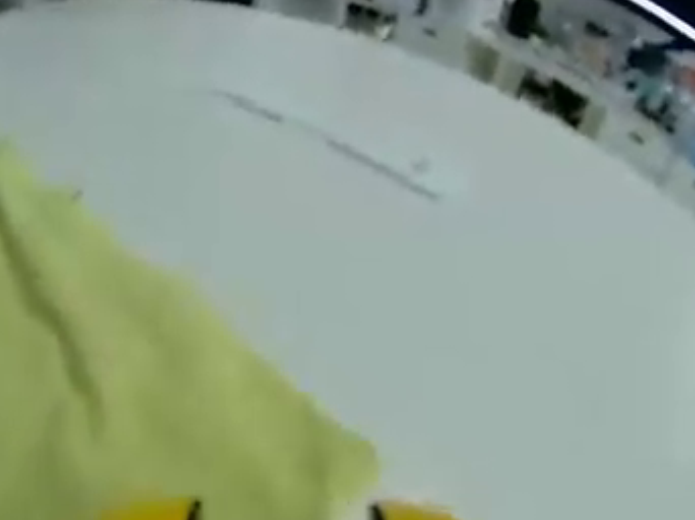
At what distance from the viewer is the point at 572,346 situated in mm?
232

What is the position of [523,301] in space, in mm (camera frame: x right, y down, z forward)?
(112, 24, 254)

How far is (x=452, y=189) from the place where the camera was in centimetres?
34.8

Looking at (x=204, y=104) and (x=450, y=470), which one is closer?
(x=450, y=470)

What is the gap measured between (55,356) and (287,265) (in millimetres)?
127

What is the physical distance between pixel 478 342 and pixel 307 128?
256 millimetres

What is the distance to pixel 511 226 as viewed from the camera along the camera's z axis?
0.325 m

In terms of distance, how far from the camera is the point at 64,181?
0.805ft

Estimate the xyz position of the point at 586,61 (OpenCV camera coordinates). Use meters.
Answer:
(3.228, -2.637, 4.570)

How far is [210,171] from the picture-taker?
0.288 m

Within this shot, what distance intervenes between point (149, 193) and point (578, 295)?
302mm

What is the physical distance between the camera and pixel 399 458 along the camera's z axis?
6.11 inches

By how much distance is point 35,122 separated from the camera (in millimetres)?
314

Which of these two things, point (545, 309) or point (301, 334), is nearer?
point (301, 334)

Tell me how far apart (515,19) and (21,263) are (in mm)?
5984

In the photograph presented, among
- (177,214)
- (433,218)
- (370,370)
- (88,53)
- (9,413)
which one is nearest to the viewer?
(9,413)

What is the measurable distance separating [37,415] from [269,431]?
0.093 meters

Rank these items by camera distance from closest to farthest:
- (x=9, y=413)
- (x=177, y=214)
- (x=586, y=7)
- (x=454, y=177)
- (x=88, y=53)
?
(x=9, y=413) < (x=177, y=214) < (x=454, y=177) < (x=88, y=53) < (x=586, y=7)

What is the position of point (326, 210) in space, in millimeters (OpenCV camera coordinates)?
(-13, -33, 279)

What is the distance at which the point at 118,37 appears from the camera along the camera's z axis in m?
0.610

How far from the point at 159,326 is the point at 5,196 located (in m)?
0.169

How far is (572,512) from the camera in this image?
0.482 ft

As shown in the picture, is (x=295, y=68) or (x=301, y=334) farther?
(x=295, y=68)
